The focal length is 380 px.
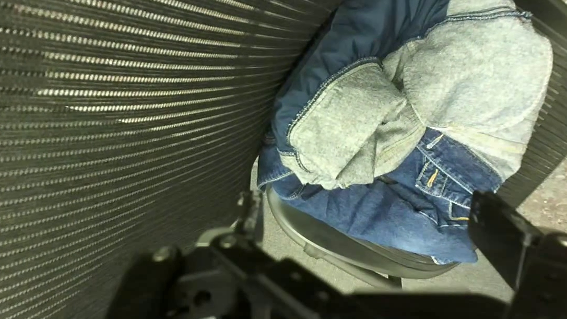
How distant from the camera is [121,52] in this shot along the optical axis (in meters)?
0.227

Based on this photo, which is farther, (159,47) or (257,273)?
(159,47)

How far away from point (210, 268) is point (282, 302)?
0.114 feet

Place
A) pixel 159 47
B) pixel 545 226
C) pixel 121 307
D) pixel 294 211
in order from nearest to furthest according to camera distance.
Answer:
pixel 121 307, pixel 159 47, pixel 294 211, pixel 545 226

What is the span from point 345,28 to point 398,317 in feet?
1.240

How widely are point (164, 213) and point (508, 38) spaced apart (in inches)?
16.67

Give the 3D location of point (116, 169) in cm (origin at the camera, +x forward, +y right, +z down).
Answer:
(28.8, -12.4, 0.7)

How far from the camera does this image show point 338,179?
0.413m

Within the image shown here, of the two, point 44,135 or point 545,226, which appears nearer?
point 44,135

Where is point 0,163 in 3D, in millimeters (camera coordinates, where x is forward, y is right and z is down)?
(207, -150, 2)

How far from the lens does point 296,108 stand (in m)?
0.416

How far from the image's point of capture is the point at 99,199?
0.290 metres

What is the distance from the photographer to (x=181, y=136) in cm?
33.8

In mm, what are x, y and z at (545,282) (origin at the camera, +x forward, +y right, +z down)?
(88, 61, 29)

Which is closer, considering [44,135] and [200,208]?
[44,135]

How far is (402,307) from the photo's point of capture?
9.0 centimetres

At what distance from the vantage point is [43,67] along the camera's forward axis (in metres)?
0.195

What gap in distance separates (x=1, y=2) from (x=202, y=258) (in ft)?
0.470

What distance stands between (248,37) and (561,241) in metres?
0.265

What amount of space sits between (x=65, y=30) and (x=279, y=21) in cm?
18.4

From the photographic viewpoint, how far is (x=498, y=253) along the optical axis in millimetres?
135

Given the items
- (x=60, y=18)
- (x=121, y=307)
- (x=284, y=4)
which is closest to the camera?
(x=121, y=307)

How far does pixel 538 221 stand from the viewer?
1.155 meters
